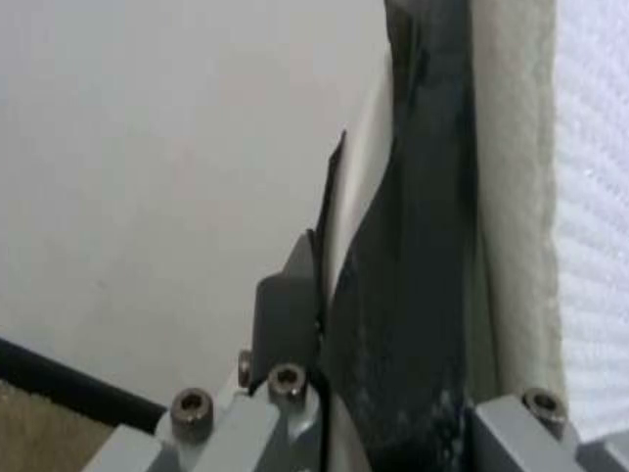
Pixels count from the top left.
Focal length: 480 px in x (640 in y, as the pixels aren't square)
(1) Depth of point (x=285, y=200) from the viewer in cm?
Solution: Roughly 48.8 centimetres
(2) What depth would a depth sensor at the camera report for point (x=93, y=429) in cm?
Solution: Roughly 61.6 centimetres
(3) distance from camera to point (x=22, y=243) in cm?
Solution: Roughly 50.9 centimetres
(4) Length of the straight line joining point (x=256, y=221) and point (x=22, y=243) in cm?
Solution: Roughly 26.1 centimetres
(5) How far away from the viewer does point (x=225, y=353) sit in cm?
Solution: Roughly 58.6 centimetres
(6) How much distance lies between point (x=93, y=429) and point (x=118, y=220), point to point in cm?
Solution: Roughly 25.3 centimetres
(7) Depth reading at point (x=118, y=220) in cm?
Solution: Roughly 49.6 centimetres
